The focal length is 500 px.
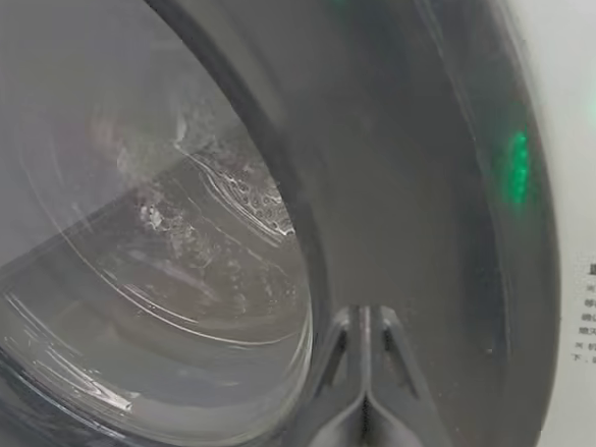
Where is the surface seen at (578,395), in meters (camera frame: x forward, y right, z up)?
(0.174, 0.105, -0.065)

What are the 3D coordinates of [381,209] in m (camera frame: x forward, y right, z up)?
(0.154, 0.026, 0.004)

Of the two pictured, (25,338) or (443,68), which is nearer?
(443,68)

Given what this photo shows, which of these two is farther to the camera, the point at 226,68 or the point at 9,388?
the point at 9,388

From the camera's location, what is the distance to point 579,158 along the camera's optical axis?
0.454ft

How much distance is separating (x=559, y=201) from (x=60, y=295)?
1.164 feet

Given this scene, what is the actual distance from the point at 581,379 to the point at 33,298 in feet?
1.180

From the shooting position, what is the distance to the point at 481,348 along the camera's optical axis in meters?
0.154

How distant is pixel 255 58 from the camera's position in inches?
6.06

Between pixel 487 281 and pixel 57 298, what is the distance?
33.6 centimetres

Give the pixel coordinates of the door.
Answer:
(101, 216)

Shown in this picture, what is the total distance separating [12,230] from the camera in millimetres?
367

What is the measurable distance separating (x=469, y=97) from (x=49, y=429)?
1.169ft

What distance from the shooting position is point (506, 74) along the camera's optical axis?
0.127m

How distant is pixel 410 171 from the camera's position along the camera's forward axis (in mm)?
144

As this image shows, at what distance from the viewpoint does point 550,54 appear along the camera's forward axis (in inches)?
5.12

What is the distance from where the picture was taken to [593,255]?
14.9cm

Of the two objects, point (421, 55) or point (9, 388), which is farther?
point (9, 388)
